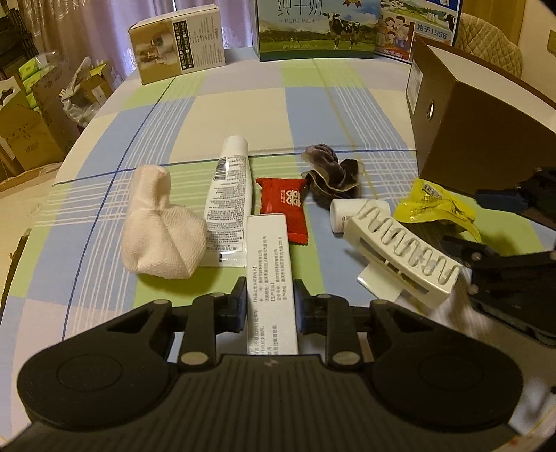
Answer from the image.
1. Tell me the distance from the viewpoint to the table seen at <306, 104>. Report lengths in centimetres. Digits only.
34.6
2. What is the direct line distance between the red packet seen at <284, 203> and the white slotted box seen at <399, 255>, in centimetres? Digits only.
9.9
3. Say which is more distant from the camera: the milk carton seen at <316, 27> or the white tube seen at <229, 194>.
milk carton
4. Estimate depth: the surface at <158, 101>. Report lengths in centimetres. Digits only.
38.2
5. Out of the red packet seen at <284, 203> and the white slotted box seen at <399, 255>, which one is the farther away?
red packet
